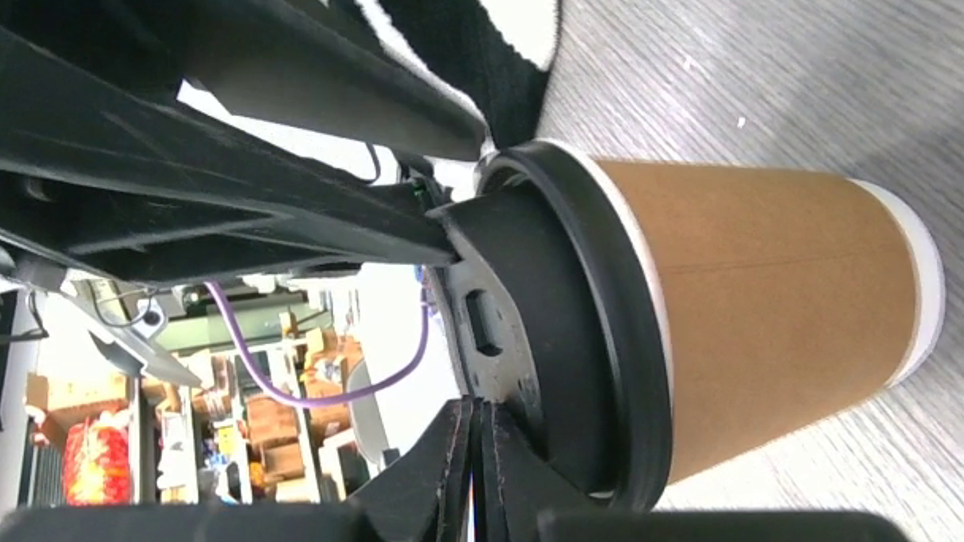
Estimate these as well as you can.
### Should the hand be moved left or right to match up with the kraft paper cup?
Right.

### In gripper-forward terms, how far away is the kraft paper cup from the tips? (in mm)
7 mm.

